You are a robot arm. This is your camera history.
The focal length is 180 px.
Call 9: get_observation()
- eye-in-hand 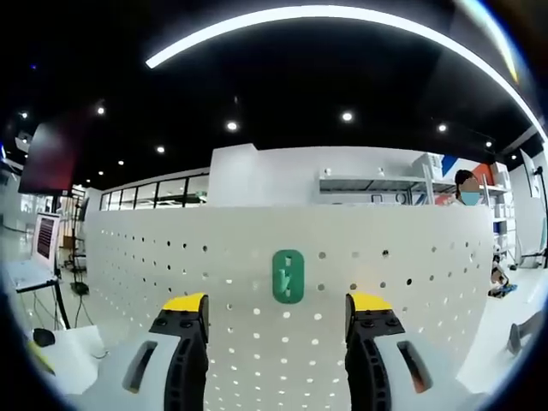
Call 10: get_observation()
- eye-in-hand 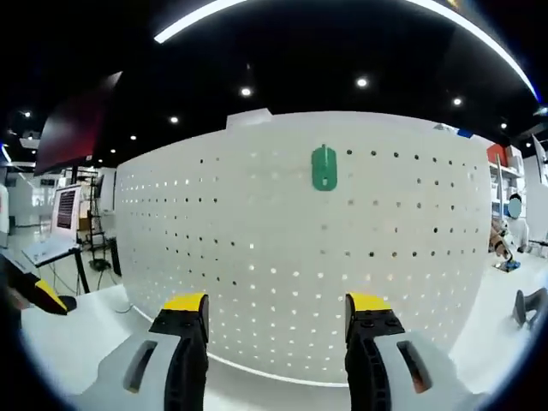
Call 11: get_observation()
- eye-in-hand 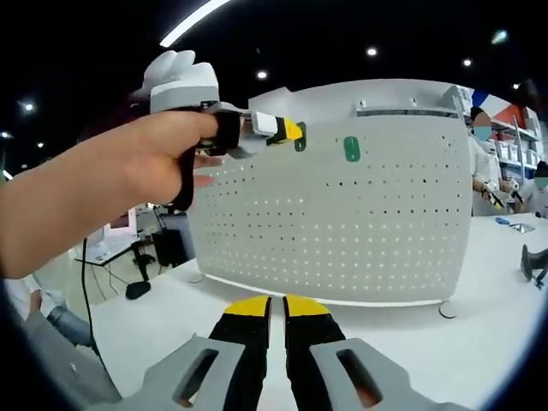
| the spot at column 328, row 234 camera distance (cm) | 33.0 |
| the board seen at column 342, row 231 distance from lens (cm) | 31.7 |
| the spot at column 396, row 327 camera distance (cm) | 22.8 |
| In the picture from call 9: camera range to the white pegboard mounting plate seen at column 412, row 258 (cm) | 11.6 |
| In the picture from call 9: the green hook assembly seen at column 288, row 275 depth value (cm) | 13.6 |
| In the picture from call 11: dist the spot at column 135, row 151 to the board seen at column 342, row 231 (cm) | 32.2 |
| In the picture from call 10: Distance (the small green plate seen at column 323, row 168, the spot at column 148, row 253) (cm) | 32.4 |
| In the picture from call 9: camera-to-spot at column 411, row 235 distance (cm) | 11.9 |
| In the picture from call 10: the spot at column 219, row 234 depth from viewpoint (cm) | 21.4 |
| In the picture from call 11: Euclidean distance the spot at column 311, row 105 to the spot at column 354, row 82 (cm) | 82.7 |
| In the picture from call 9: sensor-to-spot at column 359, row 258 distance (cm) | 12.7 |
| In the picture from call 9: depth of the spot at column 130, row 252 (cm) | 18.3 |
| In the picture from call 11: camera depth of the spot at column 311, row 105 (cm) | 247.2 |
